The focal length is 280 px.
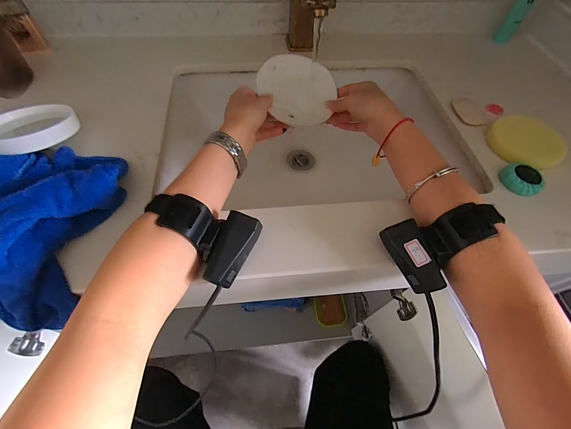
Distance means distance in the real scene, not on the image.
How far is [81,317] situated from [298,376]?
3.096 feet

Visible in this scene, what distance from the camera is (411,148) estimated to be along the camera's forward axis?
307 mm

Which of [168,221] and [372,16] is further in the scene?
[372,16]

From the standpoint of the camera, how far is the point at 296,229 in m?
0.311

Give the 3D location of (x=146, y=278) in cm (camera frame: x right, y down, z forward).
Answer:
(-11.1, 5.1, 22.0)

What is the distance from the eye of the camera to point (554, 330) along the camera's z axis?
205 millimetres

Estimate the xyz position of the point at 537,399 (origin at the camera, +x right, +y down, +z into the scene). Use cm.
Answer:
(16.3, 11.9, 18.2)

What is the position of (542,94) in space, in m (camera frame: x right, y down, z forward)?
(0.444, -0.206, 0.485)

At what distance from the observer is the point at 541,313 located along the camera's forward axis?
21.2 centimetres

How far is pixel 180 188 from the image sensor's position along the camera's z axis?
0.259 m

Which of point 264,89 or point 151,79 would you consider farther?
point 151,79

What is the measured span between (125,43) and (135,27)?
3.4cm

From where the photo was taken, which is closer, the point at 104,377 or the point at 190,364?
the point at 104,377

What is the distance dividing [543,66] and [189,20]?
655 millimetres

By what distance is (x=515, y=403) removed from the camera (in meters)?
0.192

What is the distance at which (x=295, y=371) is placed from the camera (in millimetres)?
982

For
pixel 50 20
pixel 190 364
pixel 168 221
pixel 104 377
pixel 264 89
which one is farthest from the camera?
pixel 190 364

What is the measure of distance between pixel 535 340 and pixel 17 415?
1.074ft

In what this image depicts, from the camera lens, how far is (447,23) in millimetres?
541

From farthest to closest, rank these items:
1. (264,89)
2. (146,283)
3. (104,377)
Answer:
(264,89), (146,283), (104,377)

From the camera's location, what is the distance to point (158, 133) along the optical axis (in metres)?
0.380

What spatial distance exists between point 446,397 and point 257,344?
48.6 cm

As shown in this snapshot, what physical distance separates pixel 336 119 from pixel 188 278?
32.1 cm
